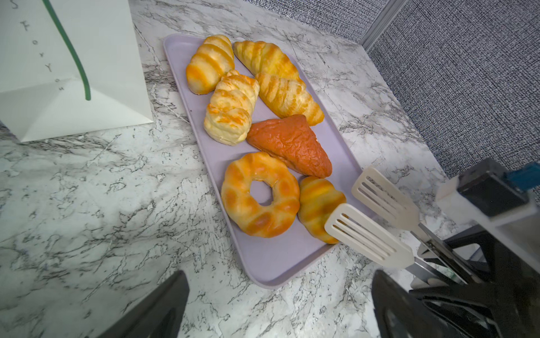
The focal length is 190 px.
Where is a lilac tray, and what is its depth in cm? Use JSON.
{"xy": [274, 258], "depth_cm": 22.8}
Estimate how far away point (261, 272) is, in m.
0.215
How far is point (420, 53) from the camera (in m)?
0.626
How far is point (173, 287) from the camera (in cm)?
8.1
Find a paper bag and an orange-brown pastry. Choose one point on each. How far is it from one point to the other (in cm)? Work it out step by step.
Paper bag: at (74, 86), depth ≈ 17.5 cm
Orange-brown pastry: at (285, 137), depth ≈ 26.9 cm
Gap in the image plane ≈ 20.3 cm
Depth gap = 26.9 − 17.5 = 9.4 cm
Total distance = √(gap in the image plane² + depth gap²) = √(20.3² + 9.4²) = 22.4 cm
